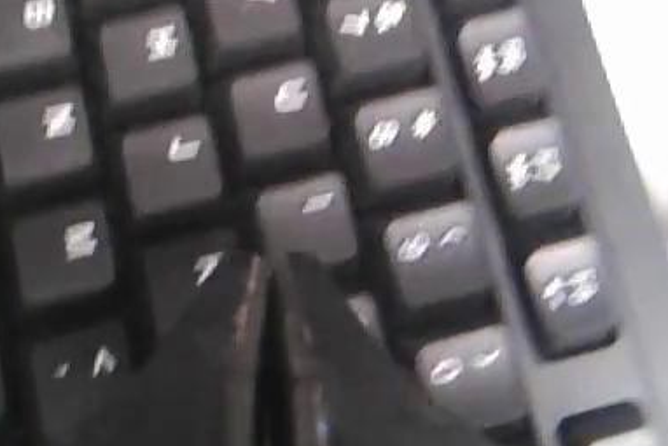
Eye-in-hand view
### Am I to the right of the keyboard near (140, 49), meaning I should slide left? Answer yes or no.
yes

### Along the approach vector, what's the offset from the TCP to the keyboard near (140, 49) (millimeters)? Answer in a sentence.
In the pointing direction, the distance still to close between the jaws and the keyboard near (140, 49) is 38 mm.

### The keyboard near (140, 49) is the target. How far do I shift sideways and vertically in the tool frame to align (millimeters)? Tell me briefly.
Move 21 mm to the left and 34 mm up.

